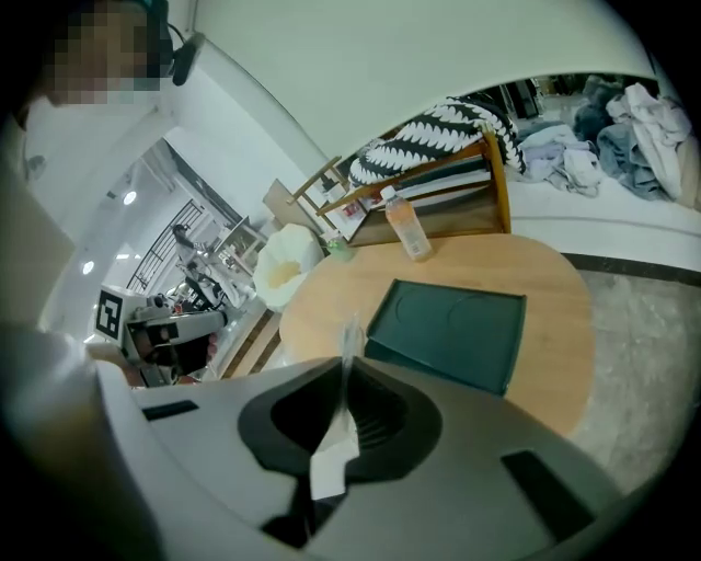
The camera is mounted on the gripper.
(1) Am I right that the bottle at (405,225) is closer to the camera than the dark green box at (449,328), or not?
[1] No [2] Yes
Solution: [1] No
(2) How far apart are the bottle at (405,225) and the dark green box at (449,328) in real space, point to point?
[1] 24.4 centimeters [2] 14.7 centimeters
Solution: [1] 24.4 centimeters
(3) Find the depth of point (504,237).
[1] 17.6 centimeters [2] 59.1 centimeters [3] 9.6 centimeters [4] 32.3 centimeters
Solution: [4] 32.3 centimeters
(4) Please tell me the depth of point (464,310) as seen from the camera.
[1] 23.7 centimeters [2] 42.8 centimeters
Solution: [1] 23.7 centimeters
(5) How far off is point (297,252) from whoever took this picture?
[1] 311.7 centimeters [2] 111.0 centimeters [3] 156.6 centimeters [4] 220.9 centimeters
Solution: [3] 156.6 centimeters
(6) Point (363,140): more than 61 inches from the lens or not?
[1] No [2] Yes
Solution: [1] No
